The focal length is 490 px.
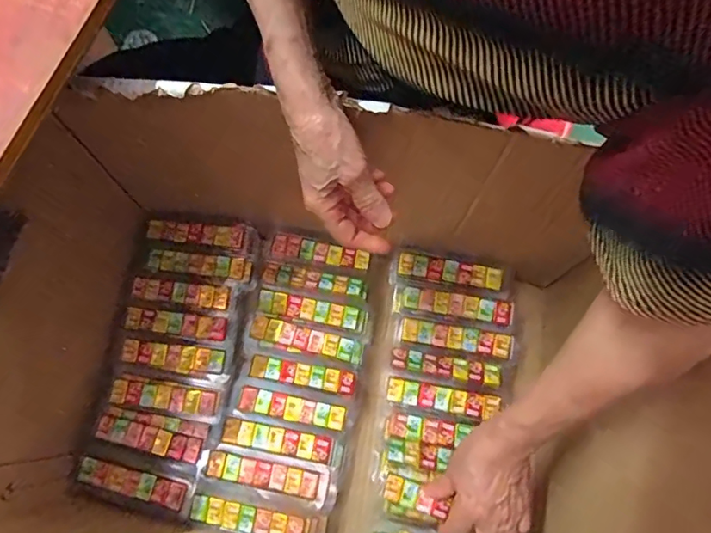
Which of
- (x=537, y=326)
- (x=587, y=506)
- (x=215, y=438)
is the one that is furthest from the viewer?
(x=537, y=326)

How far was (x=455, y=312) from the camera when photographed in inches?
23.08

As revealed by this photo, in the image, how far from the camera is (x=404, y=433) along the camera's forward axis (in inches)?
21.16

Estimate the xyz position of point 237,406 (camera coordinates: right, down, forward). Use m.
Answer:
(-0.137, 0.160, 0.552)

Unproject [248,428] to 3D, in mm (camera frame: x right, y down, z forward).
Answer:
(-122, 182, 544)

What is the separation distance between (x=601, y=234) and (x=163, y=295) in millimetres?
465

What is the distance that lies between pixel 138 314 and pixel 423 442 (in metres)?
0.356

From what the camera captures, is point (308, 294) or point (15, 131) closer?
point (15, 131)

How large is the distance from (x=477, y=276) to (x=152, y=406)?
40.3cm

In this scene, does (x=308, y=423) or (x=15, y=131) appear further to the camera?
(x=308, y=423)

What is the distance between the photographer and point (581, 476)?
1.580ft

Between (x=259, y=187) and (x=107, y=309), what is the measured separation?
22.9 centimetres

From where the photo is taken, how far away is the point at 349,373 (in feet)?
1.865

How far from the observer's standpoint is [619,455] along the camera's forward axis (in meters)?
0.434

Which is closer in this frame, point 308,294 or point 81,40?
point 81,40

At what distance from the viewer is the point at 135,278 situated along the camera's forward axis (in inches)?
22.49

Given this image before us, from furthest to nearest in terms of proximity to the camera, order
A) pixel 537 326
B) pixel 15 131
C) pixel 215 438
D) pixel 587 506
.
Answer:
1. pixel 537 326
2. pixel 215 438
3. pixel 587 506
4. pixel 15 131

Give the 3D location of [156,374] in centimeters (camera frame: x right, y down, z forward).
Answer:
(-23.2, 12.5, 55.2)

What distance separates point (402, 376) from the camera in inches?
21.91

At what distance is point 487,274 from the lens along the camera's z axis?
1.956 feet

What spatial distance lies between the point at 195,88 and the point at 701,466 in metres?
0.440

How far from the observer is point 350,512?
1.853 feet

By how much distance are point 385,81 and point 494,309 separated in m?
0.302
